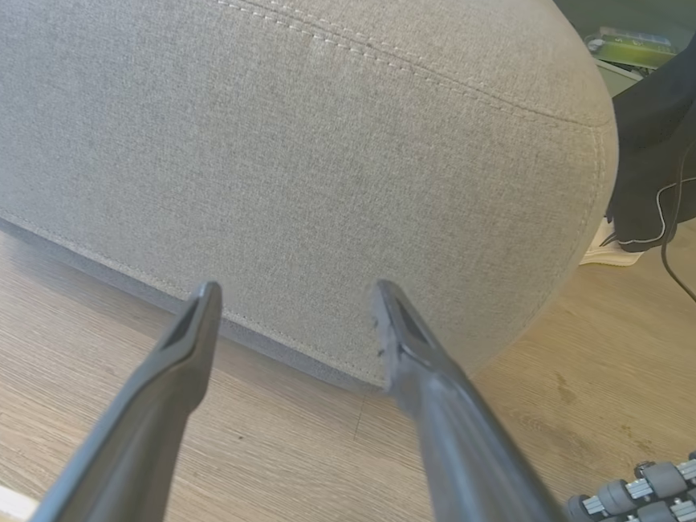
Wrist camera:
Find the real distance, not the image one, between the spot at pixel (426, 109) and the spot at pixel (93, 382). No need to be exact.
about 0.38 metres

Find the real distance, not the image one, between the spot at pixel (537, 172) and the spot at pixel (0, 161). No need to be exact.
about 0.37 metres

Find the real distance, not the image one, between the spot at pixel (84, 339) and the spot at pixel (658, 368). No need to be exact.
about 0.78 metres

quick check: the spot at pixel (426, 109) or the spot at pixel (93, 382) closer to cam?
the spot at pixel (426, 109)

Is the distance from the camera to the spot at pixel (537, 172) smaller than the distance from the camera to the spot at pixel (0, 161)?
yes

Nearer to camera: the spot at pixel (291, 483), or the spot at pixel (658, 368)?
the spot at pixel (291, 483)

